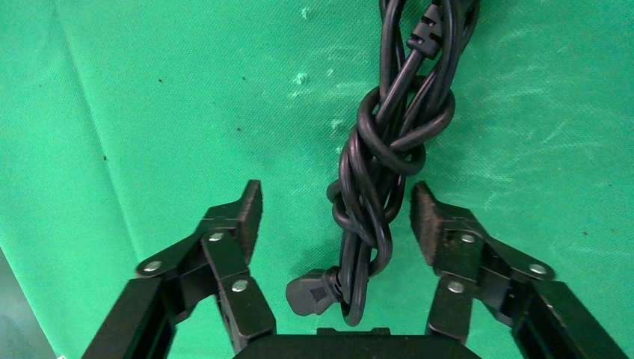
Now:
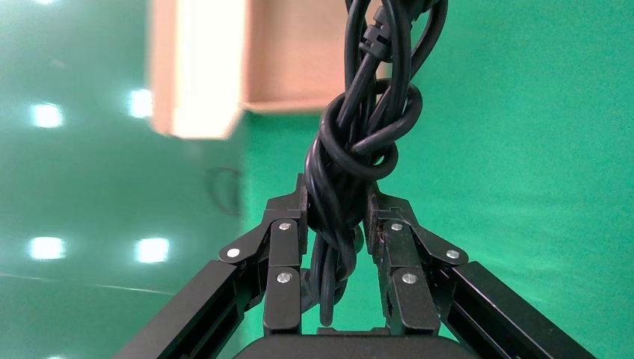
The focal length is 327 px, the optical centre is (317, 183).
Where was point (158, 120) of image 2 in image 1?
out of view
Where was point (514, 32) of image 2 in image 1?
out of view
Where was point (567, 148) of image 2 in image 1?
out of view
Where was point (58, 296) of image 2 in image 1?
out of view
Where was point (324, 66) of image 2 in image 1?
out of view
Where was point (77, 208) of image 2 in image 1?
out of view
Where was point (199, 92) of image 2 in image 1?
out of view
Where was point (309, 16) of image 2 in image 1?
out of view
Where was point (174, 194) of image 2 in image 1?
out of view
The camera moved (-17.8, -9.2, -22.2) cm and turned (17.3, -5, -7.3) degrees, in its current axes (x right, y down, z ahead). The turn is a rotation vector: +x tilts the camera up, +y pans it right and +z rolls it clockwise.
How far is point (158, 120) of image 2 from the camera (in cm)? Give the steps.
Same point in image 1: out of view, so can't triangulate
Depth ≈ 55.7 cm
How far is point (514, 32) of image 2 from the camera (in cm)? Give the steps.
Same point in image 1: out of view, so can't triangulate
Depth ≈ 37.6 cm
